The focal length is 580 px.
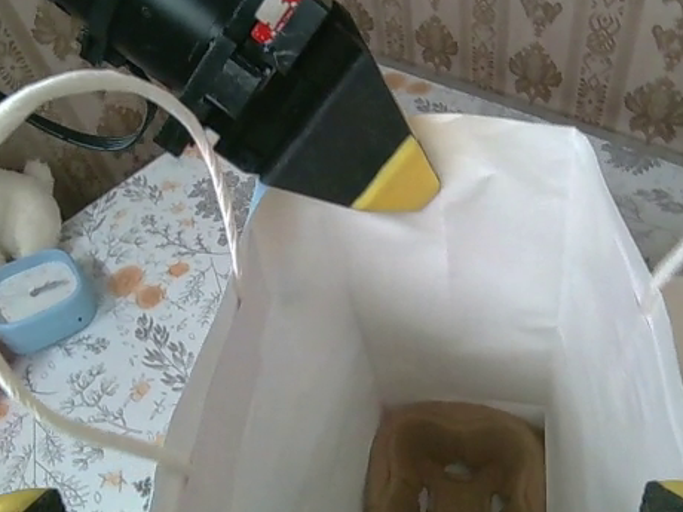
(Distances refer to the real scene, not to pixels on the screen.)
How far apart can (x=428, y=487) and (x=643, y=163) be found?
39.5 cm

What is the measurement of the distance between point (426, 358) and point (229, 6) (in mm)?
222

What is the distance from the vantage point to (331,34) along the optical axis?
0.195 metres

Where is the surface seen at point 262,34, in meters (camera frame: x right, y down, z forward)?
(-0.024, -0.066, 0.177)

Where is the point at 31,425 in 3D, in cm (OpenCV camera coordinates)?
(-26.3, 14.4, 48.5)

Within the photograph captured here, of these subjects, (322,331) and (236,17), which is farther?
(322,331)

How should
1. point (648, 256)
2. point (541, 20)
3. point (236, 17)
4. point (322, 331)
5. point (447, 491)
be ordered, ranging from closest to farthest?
point (236, 17), point (322, 331), point (447, 491), point (648, 256), point (541, 20)

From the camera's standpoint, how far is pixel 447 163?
9.16 inches

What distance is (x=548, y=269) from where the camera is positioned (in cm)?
25.5

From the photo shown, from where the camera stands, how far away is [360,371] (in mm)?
347

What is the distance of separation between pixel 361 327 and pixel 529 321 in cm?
9.3

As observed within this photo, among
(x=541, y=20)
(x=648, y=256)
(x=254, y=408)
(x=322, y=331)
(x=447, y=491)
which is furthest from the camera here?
(x=541, y=20)

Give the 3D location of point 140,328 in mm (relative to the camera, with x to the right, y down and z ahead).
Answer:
(-187, 68, 537)

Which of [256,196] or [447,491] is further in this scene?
[447,491]

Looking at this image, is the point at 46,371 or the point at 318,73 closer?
the point at 318,73

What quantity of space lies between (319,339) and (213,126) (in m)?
0.132

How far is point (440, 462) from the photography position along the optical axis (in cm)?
38.3

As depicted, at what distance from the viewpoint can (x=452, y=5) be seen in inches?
27.38

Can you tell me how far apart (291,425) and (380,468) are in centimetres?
13.0

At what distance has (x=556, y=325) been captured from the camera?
0.282 m

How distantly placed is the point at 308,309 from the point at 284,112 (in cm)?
10.3

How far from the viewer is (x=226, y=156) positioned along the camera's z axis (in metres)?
0.212

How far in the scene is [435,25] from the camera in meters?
0.733
